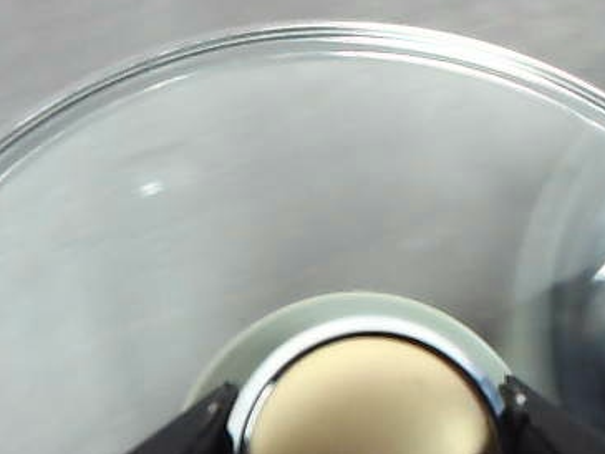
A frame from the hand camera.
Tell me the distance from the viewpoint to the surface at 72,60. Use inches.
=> 20.4 inches
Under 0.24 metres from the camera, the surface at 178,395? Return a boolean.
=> False
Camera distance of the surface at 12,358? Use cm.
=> 42.5 centimetres
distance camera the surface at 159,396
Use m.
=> 0.399 metres
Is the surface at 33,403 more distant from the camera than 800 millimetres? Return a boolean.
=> False
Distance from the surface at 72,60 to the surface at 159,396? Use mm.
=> 244 millimetres
